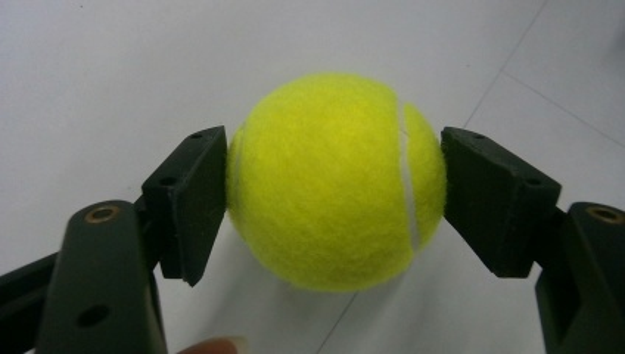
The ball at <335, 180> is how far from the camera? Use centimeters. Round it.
7 centimeters

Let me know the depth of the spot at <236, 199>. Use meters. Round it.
0.08 meters

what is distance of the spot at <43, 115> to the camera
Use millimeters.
139 millimeters

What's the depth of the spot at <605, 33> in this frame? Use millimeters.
179 millimeters

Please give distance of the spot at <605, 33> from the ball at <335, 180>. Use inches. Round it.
8 inches

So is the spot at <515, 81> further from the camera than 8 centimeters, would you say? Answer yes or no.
yes

